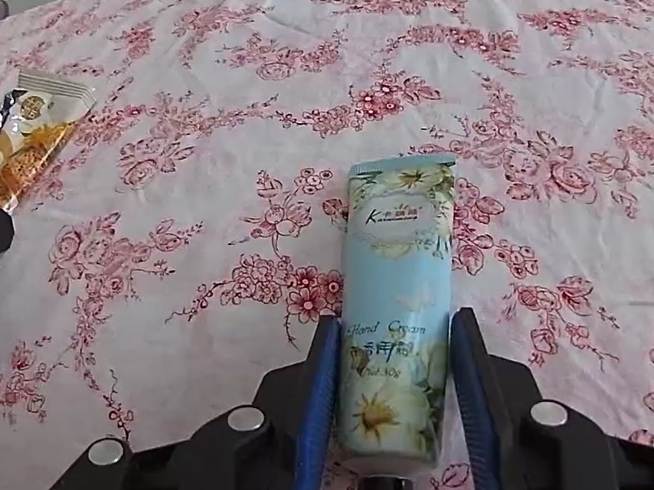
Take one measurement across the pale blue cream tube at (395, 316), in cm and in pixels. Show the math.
Real span ≈ 2.7 cm
Edge pixels: (342, 314), (449, 318)
Span in the image = √((449 − 342)² + (318 − 314)²) = 107 px
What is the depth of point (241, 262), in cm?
15.0
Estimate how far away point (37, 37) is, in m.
0.31
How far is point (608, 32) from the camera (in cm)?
23.2
